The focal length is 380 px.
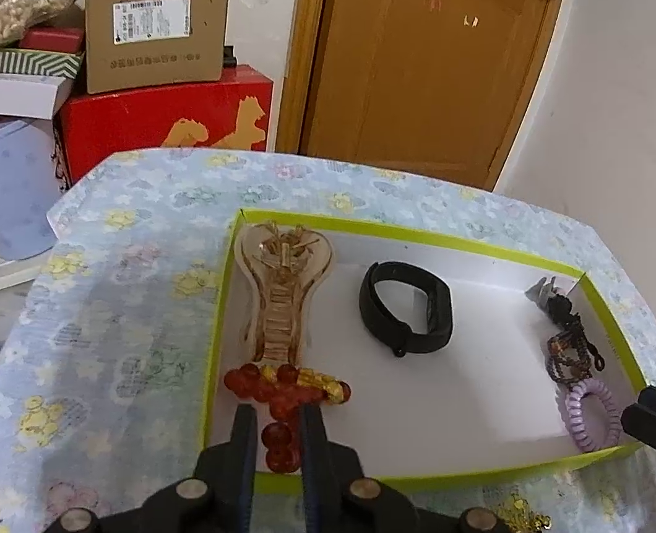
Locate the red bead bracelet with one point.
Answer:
(281, 399)

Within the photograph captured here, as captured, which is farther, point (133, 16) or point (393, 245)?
point (133, 16)

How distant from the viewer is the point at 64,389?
0.460 feet

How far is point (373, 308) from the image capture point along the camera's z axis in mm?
201

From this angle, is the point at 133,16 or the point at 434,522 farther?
the point at 133,16

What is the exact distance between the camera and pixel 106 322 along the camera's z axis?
0.574 ft

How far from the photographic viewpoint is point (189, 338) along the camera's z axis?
0.180m

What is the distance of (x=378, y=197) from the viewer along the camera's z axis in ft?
1.080

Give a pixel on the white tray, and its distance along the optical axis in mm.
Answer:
(455,387), 192 mm

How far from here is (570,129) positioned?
112.3cm

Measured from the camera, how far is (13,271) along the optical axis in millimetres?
498

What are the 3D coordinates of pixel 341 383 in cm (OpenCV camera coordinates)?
(0.7, 5.3, 16.8)

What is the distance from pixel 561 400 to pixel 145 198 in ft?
1.074

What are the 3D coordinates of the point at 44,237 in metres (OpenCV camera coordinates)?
(-0.488, -0.068, 0.531)

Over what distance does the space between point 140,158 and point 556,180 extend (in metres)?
1.396

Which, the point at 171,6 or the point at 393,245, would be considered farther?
the point at 171,6

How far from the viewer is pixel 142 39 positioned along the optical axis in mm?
504

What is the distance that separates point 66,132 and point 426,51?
2.873 feet

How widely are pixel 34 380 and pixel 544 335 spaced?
1.049 ft
